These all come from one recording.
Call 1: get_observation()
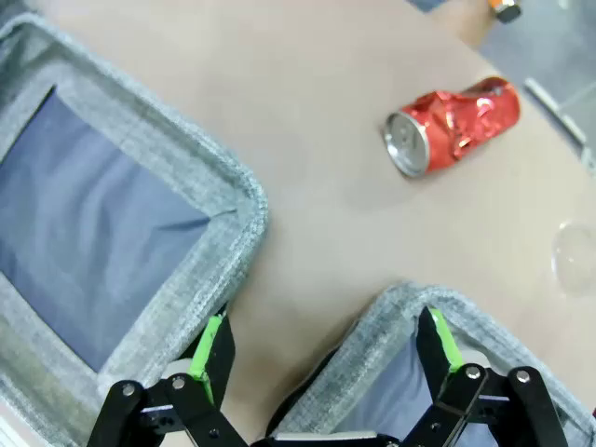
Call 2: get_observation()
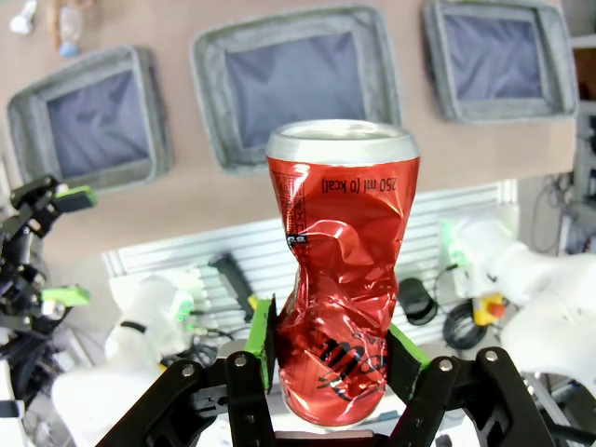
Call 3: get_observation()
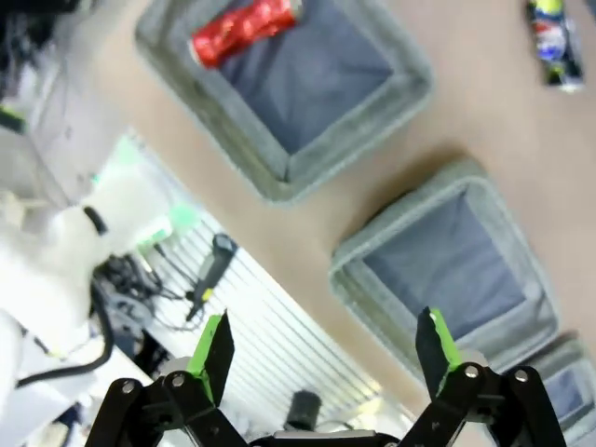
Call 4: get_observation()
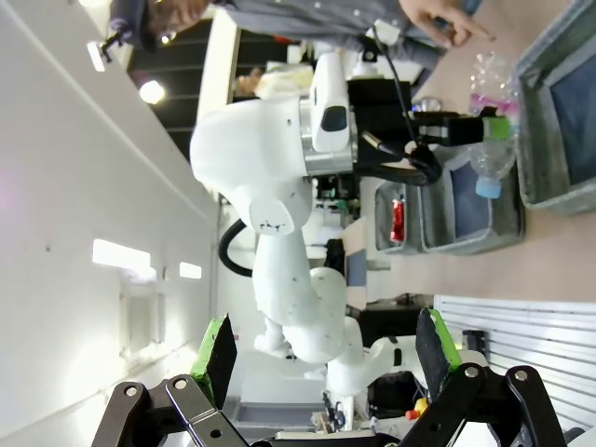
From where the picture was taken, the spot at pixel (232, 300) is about 5.965 metres away.
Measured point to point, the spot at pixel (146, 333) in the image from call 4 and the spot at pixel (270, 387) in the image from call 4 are 3.077 metres apart.
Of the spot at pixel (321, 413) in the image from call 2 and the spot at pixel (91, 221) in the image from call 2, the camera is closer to the spot at pixel (321, 413) in the image from call 2.
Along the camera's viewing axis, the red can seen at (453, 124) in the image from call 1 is 0.229 metres out.
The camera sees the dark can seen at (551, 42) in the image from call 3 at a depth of 0.252 metres.
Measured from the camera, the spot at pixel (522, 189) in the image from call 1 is 0.281 metres away.
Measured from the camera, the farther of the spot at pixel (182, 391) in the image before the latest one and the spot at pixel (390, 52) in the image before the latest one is the spot at pixel (390, 52) in the image before the latest one.
